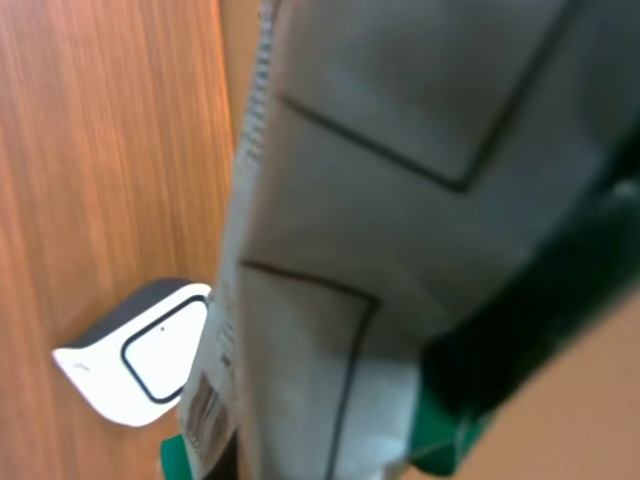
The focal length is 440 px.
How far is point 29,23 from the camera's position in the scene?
0.328 m

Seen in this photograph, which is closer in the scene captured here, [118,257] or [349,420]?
[349,420]

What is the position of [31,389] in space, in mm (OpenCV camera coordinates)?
(-232, 120, 339)

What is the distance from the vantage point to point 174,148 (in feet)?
1.433

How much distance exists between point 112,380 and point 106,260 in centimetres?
10.7

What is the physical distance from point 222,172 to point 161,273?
133 millimetres

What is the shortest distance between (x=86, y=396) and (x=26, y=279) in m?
0.113

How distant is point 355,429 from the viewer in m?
0.064

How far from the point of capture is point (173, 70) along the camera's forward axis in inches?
17.00

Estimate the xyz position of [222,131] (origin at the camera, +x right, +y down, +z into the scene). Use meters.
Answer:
(-0.110, -0.121, 0.486)

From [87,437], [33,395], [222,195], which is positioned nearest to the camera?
[33,395]

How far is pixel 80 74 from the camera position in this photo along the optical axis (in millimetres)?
360

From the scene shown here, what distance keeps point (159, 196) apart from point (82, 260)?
3.79 inches

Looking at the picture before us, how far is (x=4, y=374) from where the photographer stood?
32.3 centimetres

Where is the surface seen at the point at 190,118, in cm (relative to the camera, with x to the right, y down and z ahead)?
(-13.5, -12.6, 45.2)

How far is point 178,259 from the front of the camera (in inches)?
17.56

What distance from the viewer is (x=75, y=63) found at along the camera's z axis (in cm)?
35.6

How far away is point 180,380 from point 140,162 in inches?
8.00

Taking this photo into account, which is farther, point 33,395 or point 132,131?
point 132,131

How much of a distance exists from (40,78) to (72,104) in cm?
2.9

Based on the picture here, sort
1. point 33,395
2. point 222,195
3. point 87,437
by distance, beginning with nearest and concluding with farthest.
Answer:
1. point 33,395
2. point 87,437
3. point 222,195

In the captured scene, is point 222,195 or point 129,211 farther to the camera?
point 222,195

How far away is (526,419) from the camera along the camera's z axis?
354 millimetres
